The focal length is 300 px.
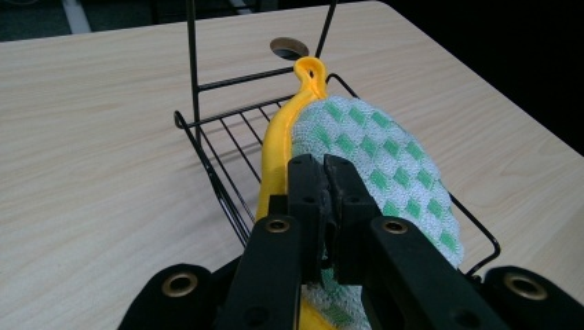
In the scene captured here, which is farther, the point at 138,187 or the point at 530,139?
the point at 530,139

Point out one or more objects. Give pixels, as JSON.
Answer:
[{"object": "black wire rack", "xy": [227, 147]}, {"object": "green-and-white checked pot holder", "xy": [386, 165]}]

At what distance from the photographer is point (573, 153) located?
363 millimetres

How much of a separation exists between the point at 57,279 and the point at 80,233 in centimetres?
3.0

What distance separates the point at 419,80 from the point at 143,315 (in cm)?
40.7

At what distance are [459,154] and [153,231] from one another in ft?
0.99

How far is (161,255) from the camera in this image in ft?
0.65

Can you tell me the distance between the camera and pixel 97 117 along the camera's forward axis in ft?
0.83

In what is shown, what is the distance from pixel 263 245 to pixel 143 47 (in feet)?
1.07

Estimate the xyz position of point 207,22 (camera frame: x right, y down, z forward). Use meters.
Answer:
(-0.105, -0.177, 0.368)

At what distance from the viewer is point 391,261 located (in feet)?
0.20

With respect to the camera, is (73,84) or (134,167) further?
(73,84)

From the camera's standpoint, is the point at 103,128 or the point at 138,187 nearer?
the point at 138,187

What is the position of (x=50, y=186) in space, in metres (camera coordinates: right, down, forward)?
(-0.172, 0.015, 0.211)

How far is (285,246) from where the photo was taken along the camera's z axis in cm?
6.6

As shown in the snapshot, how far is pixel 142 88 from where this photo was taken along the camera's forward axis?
28.3 centimetres

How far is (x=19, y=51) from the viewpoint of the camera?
28.0 cm

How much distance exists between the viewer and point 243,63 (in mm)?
335
